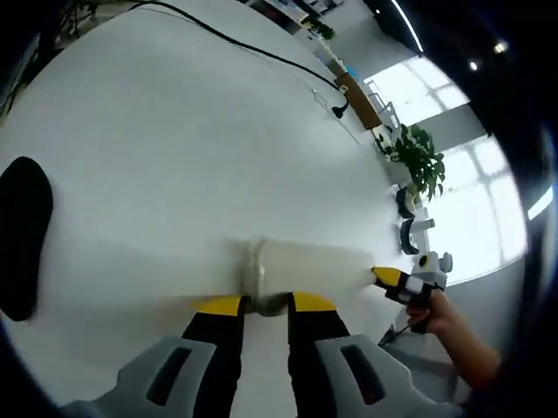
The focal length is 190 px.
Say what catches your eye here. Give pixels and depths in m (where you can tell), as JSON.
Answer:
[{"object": "potted plant", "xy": [418, 157], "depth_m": 0.701}, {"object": "black cable", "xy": [261, 52]}, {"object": "white table", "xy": [174, 148], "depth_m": 0.126}]

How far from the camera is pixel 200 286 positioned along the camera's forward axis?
0.116 m

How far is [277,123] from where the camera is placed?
23.0 cm

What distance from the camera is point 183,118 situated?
0.448 ft

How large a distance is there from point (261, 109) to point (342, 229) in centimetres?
21.0

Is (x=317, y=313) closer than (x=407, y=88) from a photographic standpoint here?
Yes

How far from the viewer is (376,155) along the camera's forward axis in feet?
2.336

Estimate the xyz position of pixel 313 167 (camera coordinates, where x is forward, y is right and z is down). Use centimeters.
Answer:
(26.0, 6.0, -6.4)

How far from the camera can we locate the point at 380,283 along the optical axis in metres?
0.226

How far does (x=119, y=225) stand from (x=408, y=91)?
4.337 m

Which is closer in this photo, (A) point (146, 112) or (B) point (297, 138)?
(A) point (146, 112)

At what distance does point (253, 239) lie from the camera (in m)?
0.156

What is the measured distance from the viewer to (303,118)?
11.40 inches

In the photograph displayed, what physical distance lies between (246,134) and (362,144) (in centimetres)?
52.5

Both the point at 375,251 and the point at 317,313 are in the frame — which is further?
the point at 375,251

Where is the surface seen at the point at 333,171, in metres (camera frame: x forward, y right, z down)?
(0.307, 0.107, -0.071)

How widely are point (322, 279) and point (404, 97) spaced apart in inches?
162.72

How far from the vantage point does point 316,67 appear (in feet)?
1.815
